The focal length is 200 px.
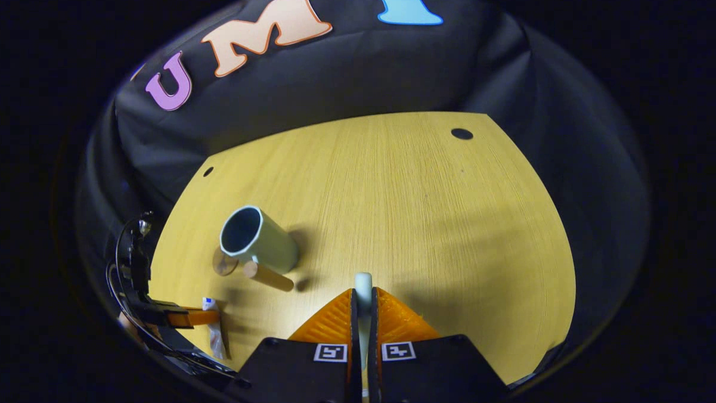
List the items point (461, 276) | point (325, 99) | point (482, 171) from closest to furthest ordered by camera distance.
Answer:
1. point (461, 276)
2. point (482, 171)
3. point (325, 99)

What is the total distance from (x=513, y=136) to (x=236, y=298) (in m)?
0.956

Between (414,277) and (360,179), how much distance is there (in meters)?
0.215

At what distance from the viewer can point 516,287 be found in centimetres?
16.3

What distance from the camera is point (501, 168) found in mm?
296

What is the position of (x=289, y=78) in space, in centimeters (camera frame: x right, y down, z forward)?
(-20.5, -41.6, 42.8)

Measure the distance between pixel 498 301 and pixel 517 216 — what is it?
6.24 inches

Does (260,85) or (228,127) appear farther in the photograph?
(228,127)

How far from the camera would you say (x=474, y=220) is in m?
0.246

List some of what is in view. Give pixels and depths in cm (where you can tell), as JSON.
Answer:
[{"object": "coaster", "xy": [223, 264], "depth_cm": 28.7}, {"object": "cup", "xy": [257, 241], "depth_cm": 19.5}, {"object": "tube", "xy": [214, 335]}, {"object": "toothbrush", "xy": [363, 284], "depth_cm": 12.8}]

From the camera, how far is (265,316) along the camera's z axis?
213 millimetres

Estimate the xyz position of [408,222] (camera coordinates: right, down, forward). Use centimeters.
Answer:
(7.3, 3.5, 27.0)

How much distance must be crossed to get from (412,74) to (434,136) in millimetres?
237

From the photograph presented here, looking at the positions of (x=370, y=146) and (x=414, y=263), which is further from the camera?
(x=370, y=146)

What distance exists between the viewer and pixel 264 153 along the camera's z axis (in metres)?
0.520

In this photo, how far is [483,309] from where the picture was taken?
0.162m

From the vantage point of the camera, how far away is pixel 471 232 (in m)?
0.236

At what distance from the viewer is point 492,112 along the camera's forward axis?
445 millimetres
